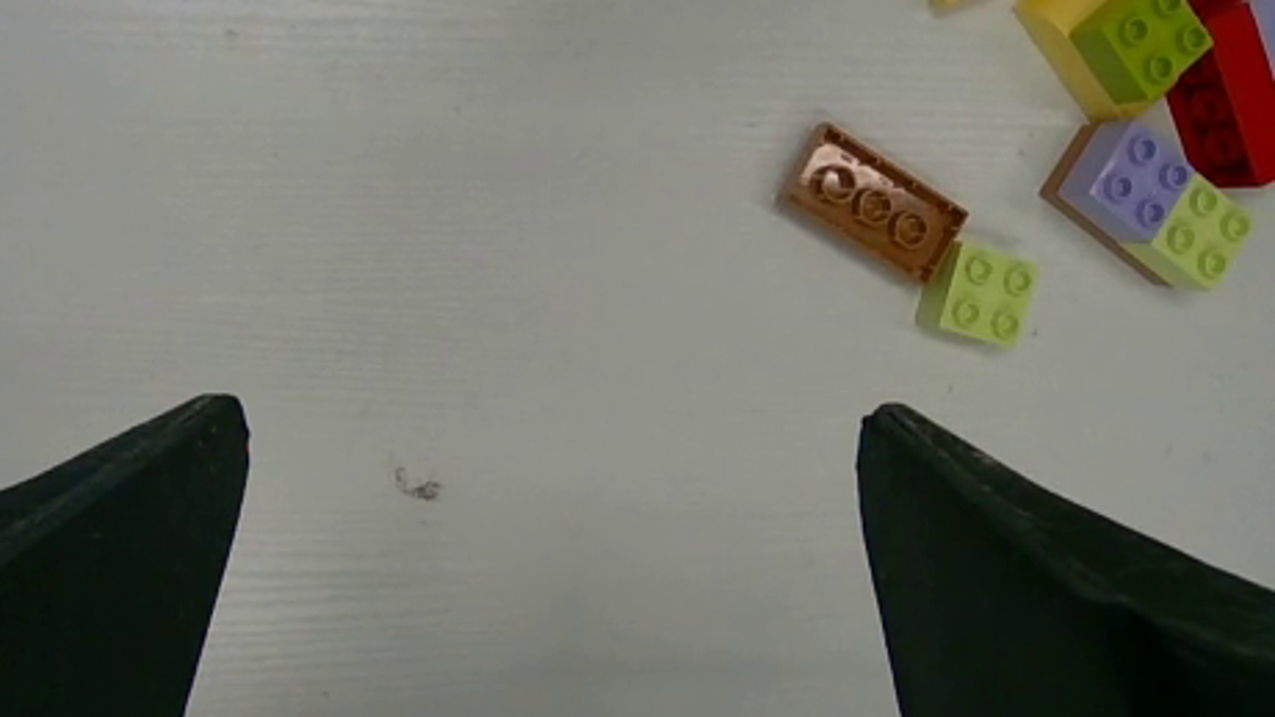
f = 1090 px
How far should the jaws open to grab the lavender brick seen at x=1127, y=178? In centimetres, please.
3.5 centimetres
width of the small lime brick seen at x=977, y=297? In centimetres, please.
3.6 centimetres
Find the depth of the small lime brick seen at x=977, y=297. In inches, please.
14.9 inches
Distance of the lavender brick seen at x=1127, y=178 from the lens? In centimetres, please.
37.0 centimetres
